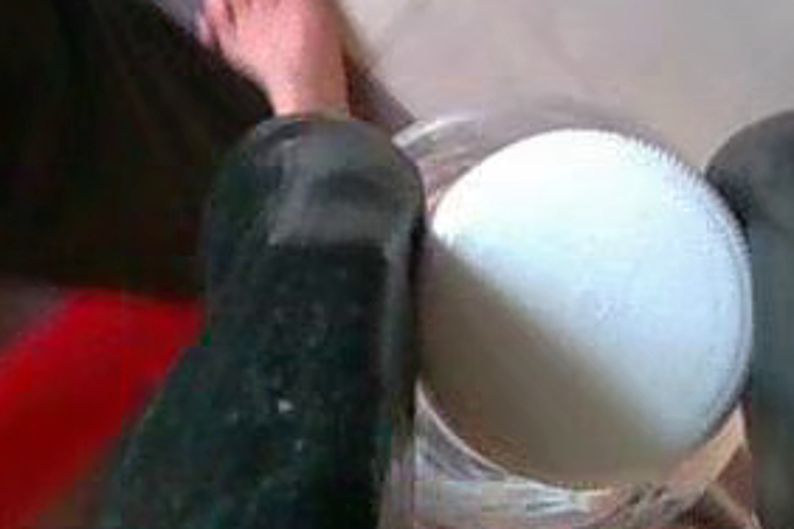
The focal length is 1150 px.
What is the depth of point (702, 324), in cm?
8.6
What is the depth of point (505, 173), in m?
0.090
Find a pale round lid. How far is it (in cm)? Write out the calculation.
Location: (584, 288)
Endpoints: (585, 130), (585, 485)
Size in pixels = 485 - 130 = 355 px
Actual size ≈ 2.8 cm
Distance from the camera = focal length * actual size / size in pixels = 1150 * 2.8 / 355 = 9.1 cm
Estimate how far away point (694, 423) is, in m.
0.087
